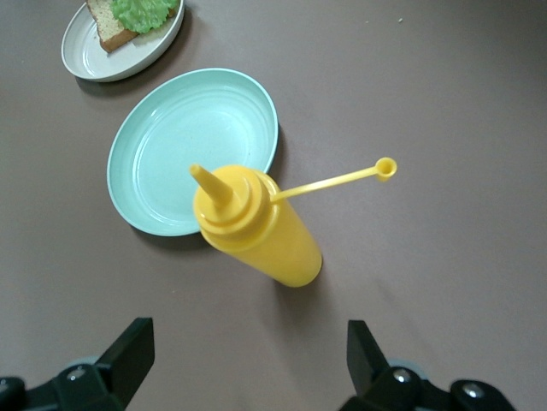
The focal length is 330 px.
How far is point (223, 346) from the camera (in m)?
0.287
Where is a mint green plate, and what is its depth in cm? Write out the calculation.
Pixel: (211, 117)
Edge pixels: (118, 210), (261, 85)
Span in pixels = sqrt((261 - 118)**2 + (210 - 85)**2) = 190 px
Physical span ~ 19.7 cm
Distance = focal length * physical span / span in pixels = 330 * 19.7 / 190 = 34.2 cm
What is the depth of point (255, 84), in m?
0.347
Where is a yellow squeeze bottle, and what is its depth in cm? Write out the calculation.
Pixel: (259, 230)
Edge pixels: (234, 257), (274, 182)
Span in pixels = sqrt((274 - 234)**2 + (257 - 182)**2) = 85 px
Physical span ~ 4.4 cm
Distance = focal length * physical span / span in pixels = 330 * 4.4 / 85 = 17.1 cm
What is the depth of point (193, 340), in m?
0.297
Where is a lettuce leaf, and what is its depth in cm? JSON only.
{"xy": [141, 16], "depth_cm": 44.9}
